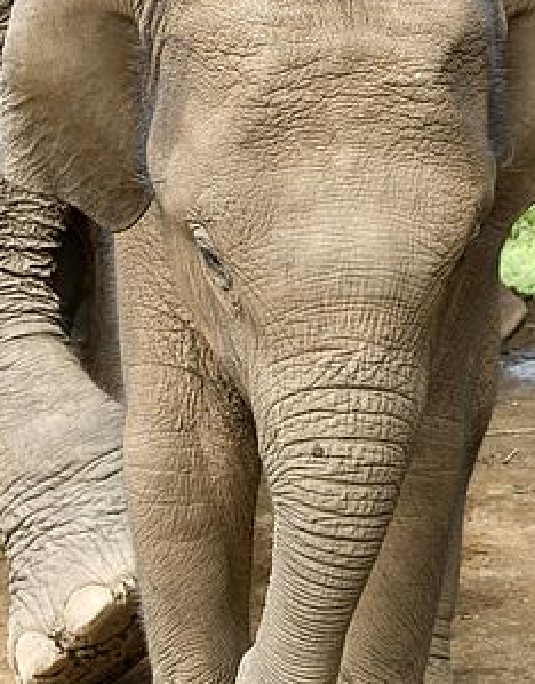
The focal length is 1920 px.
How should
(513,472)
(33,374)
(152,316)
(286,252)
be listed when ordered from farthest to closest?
1. (513,472)
2. (33,374)
3. (152,316)
4. (286,252)

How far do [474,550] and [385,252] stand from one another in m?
2.58

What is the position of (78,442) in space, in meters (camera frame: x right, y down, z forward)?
(-0.37, 0.20, 3.72)

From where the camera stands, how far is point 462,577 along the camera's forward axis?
4.58 metres

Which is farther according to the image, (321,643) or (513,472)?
(513,472)

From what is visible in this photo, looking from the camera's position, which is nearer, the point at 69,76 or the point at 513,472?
the point at 69,76

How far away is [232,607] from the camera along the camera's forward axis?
3072mm

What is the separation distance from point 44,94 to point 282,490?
2.39 ft

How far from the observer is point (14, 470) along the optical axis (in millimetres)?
3767

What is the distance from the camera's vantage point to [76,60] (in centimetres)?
275

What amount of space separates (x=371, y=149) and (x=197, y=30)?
32cm

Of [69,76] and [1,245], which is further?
[1,245]

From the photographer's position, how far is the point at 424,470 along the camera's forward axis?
286cm

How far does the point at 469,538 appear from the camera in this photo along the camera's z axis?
4969 millimetres

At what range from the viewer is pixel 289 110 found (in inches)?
94.3

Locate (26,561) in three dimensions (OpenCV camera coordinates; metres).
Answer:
(-0.46, 0.42, 3.69)

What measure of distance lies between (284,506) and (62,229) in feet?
5.64

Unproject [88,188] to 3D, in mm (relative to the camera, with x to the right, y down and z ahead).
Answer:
(-264, -225, 2827)

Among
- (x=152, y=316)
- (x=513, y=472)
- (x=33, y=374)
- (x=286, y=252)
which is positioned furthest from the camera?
(x=513, y=472)

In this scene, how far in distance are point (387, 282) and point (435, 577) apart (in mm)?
752

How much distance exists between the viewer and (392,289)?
237cm

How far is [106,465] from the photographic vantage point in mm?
3693

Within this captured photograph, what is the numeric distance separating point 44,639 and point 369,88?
151 cm
